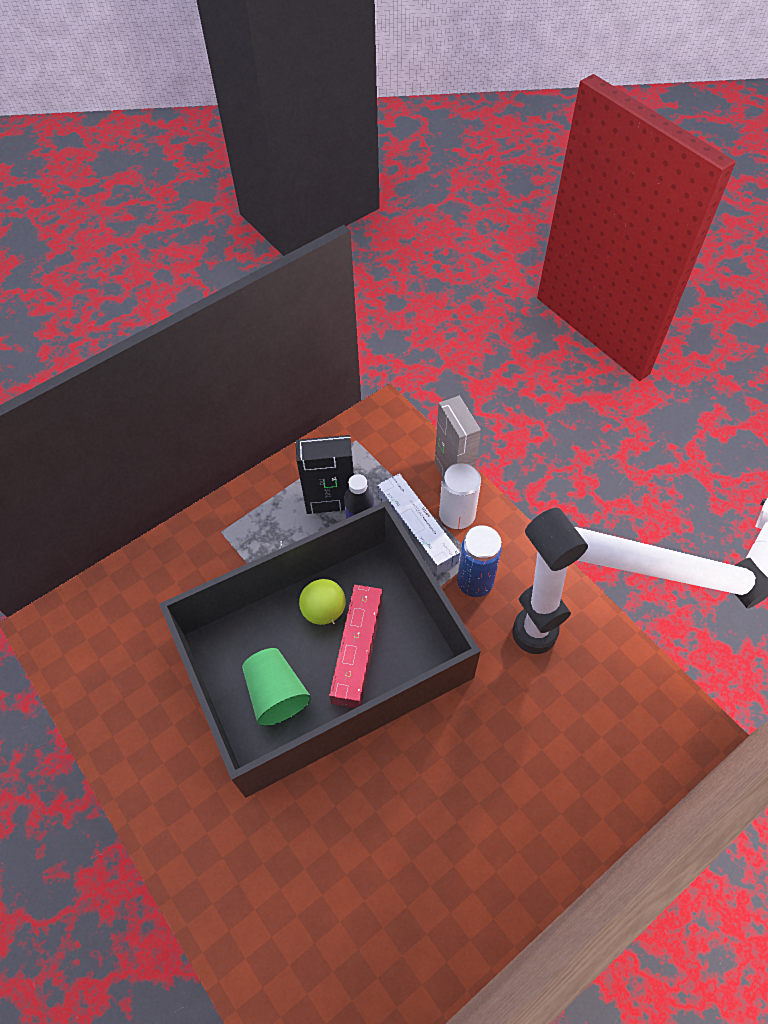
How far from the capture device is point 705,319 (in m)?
2.55

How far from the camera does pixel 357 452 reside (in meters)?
1.53

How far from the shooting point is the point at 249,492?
1492 mm

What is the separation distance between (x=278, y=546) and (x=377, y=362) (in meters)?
1.19

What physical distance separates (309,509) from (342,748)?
1.411 ft

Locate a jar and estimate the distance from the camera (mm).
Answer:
[479, 561], 1263 mm

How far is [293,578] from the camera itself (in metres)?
1.37

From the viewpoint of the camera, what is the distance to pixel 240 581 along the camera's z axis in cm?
129.2

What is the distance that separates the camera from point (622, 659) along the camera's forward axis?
1.31m

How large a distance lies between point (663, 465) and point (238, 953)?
1697 mm

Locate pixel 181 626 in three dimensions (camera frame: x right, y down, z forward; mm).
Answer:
(-332, 188, 1315)

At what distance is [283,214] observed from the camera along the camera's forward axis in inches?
101.73

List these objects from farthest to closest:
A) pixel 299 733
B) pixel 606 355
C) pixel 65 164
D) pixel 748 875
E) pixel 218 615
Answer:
pixel 65 164, pixel 606 355, pixel 748 875, pixel 218 615, pixel 299 733

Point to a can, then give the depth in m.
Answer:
[459,495], 1.343 m

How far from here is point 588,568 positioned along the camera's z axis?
210.3 centimetres

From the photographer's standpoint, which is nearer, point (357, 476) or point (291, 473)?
point (357, 476)

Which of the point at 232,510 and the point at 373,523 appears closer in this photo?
the point at 373,523

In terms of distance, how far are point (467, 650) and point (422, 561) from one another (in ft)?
0.51

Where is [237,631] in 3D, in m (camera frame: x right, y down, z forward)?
(-0.245, 0.200, 1.344)
